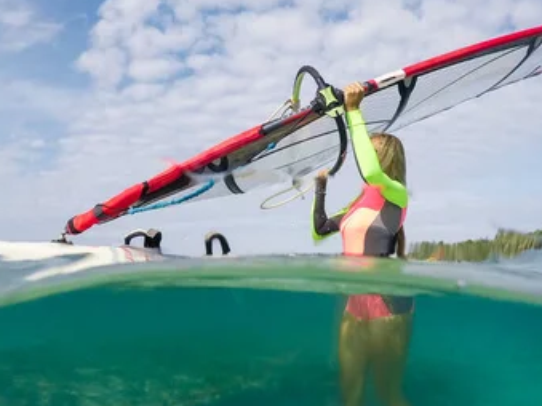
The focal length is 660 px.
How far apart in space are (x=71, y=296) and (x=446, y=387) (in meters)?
4.80

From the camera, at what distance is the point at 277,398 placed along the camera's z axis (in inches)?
301

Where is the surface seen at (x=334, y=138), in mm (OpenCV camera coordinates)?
(782, -800, 8385)

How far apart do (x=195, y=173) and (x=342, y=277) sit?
7.57 feet

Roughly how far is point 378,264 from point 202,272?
7.29 ft

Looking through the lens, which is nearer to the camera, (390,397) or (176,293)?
(390,397)

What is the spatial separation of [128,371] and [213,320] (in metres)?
1.28

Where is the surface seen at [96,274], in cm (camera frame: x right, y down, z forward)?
(-189, 77, 702)

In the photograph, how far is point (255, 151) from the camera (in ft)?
25.0

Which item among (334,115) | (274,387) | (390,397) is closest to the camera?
(390,397)

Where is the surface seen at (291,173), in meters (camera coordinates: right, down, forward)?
(0.27, -0.40, 9.12)

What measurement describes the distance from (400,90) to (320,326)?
2998 mm

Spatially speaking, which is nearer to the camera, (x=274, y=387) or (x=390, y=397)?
(x=390, y=397)

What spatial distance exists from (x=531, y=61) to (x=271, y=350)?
16.2 feet

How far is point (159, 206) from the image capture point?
334 inches

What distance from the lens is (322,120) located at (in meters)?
7.48

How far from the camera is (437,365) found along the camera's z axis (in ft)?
29.9

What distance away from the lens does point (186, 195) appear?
8.40 m

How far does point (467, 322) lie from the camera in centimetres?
809

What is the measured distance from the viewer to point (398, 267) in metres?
5.89

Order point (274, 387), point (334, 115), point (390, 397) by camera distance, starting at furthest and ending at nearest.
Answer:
point (274, 387), point (334, 115), point (390, 397)

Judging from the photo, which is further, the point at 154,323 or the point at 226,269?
the point at 154,323

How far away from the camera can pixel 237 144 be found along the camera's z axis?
7322mm
